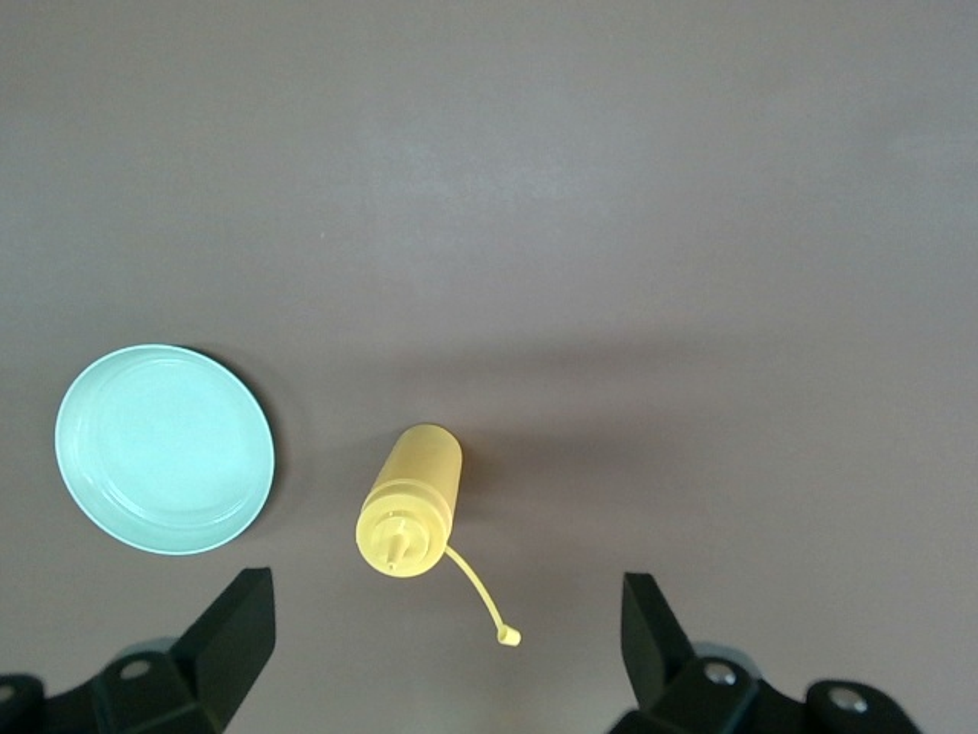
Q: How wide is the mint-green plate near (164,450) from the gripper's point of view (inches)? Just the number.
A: 7.8
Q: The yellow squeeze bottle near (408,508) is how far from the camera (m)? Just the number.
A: 0.390
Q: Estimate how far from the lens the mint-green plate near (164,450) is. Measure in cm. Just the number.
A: 55.1
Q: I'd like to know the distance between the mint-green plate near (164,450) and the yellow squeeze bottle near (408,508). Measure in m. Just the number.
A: 0.300
